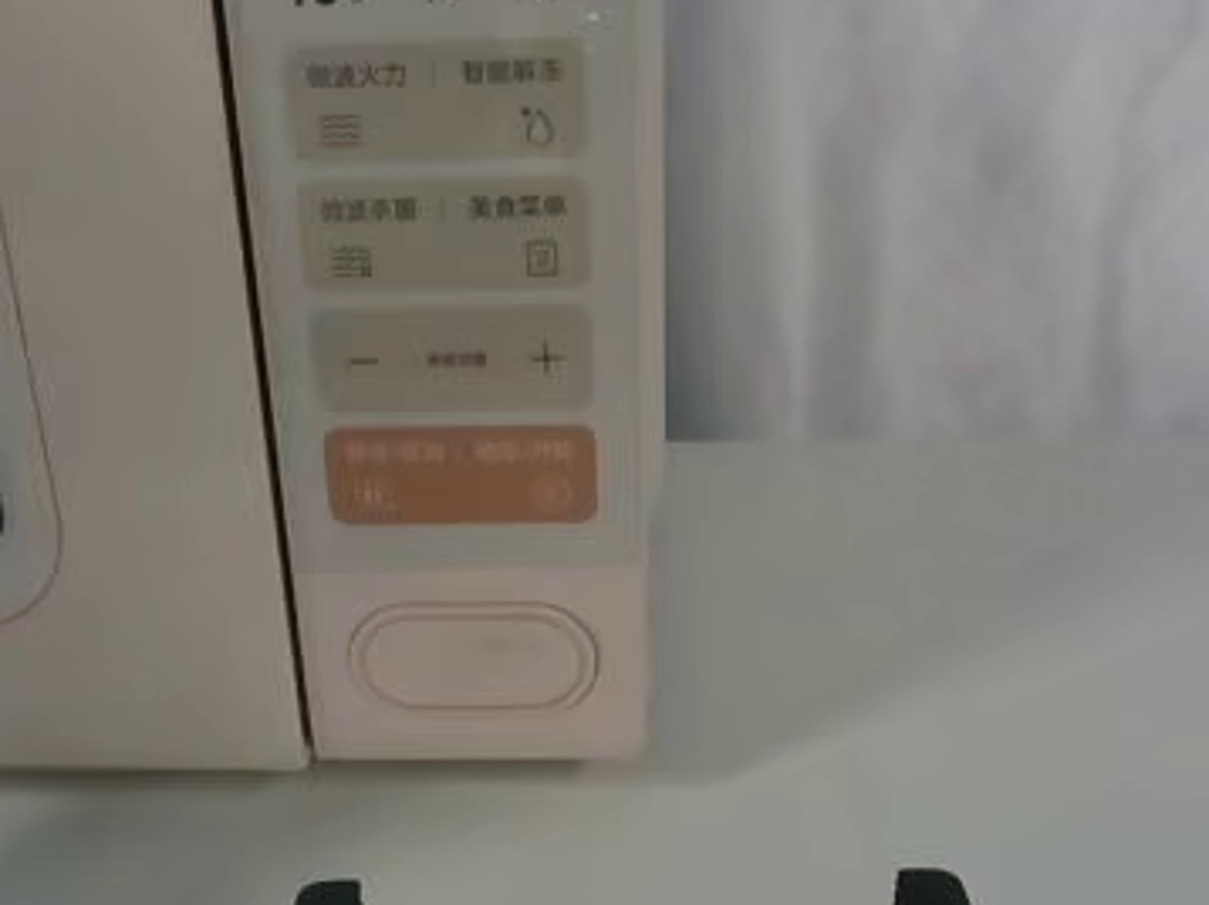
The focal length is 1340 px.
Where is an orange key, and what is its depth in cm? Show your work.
Pixel: (467, 474)
Edges: (329, 476), (596, 476)
Apparent span = 596 - 329 = 267 px
True span ~ 5.8 cm
Depth = focal length * true span / apparent span = 1340 * 5.8 / 267 = 29.1 cm
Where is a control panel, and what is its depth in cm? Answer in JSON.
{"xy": [474, 660], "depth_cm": 30.7}
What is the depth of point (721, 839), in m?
0.312
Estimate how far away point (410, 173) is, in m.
0.262
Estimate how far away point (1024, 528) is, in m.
0.458
